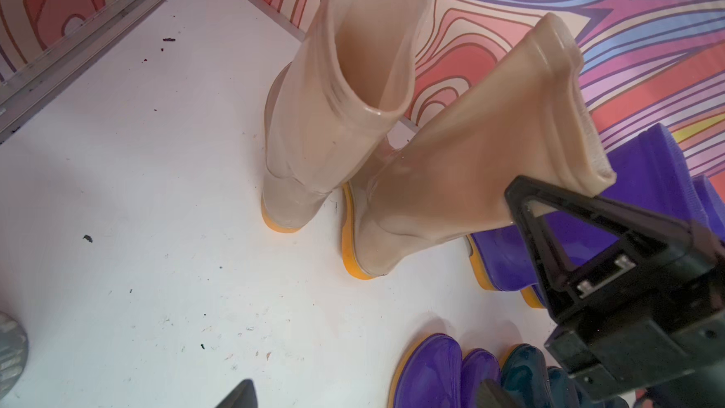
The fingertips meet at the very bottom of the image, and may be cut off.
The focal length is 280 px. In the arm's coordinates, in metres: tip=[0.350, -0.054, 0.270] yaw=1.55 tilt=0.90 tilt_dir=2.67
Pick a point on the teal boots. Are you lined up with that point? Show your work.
Teal boots: pixel (525, 373)
Spot straight below the gripper: (255, 355)
Gap right in the image ≈ 0.397 m
Gap up in the image ≈ -0.034 m
Image right, in the arm's axes = (cos(yaw), sin(yaw)) = (cos(1.55), sin(1.55)) = (0.021, 1.000)
Image up, in the arm's axes = (-sin(yaw), cos(yaw)) = (-1.000, 0.021)
Move = gap right · image right + gap up · image up = 0.397 · (0.021, 1.000) + (-0.034) · (-1.000, 0.021) = (0.042, 0.396) m
Goal = tip + move = (0.350, -0.054) + (0.042, 0.396) = (0.392, 0.342) m
Distance to move = √(0.042² + 0.396²) = 0.398 m
Lined up (within 0.02 m)? 0.398 ≥ 0.02, so no
